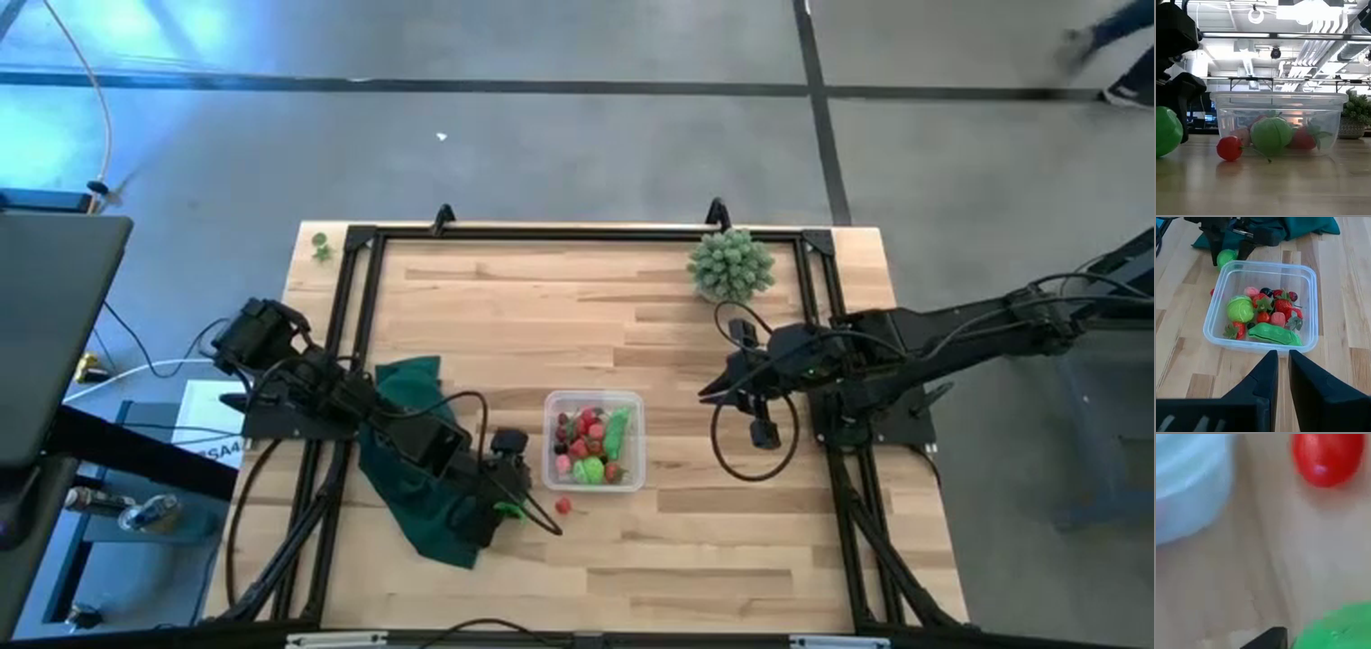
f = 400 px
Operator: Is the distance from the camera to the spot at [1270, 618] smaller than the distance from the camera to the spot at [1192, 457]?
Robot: No
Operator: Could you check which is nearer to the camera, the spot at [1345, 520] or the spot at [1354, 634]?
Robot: The spot at [1354, 634]
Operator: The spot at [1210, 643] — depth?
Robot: Approximately 12.7 cm
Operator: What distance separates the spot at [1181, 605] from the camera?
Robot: Approximately 13.2 cm
